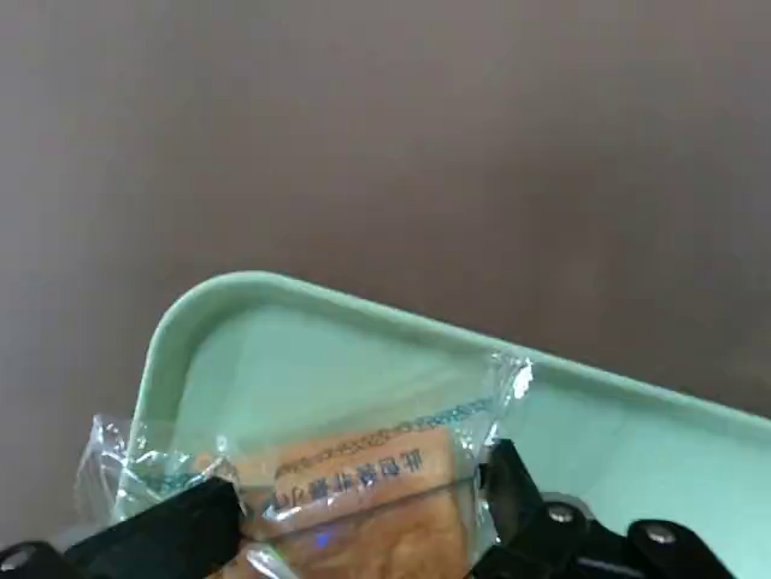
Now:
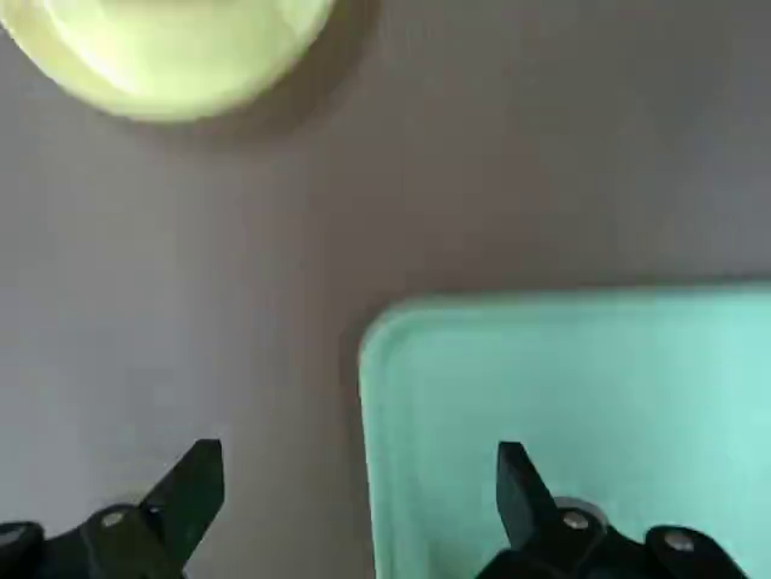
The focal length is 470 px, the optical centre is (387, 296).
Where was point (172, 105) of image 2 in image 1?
out of view
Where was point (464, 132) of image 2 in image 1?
[436, 55]
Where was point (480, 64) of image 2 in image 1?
out of view
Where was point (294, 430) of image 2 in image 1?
[34, 413]
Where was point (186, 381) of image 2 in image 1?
out of view
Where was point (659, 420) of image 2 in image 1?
hidden
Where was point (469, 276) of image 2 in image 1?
[371, 271]
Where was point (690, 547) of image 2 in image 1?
on the gripper
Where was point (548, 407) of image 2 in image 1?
hidden
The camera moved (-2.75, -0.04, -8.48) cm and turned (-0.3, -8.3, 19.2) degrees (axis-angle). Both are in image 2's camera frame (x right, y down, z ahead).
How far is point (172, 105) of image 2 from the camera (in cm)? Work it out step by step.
Match in image 1: out of view, so can't triangulate
Estimated depth ≈ 22.9 cm
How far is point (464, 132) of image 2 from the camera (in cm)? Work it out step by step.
Match in image 1: (436, 55)
Lens distortion: small
With the camera's turn undone = (436, 55) rotated by (0.3, 8.3, -19.2) degrees = (420, 35)
Disparity in y = 35 - 132 = -97 px
Pixels from centre = 35 - 296 = -261 px
Depth = (focal length * move down - pixels from centre * move ahead) / disparity = (470 * (-0.04) - (-261) * (-8.48)) / (-97) = (-18.8 - 2213.28) / (-97) = -2232.08 / (-97) = 23.0 cm
